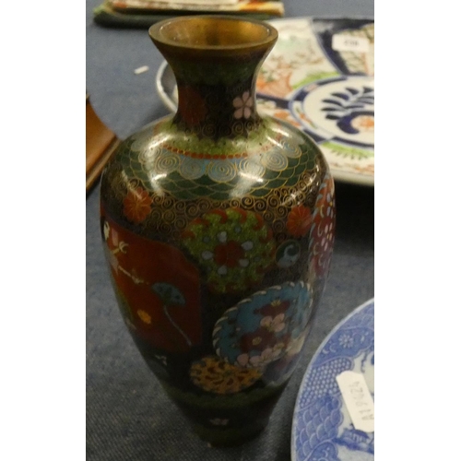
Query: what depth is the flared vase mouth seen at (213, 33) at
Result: 35.6 cm
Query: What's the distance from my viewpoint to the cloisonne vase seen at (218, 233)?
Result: 33.1 cm
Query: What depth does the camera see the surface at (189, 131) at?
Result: 34.9 cm
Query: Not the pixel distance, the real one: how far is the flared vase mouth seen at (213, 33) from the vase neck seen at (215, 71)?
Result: 3.0 cm
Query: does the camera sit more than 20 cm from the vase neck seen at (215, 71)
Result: yes
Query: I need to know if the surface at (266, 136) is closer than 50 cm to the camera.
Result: yes
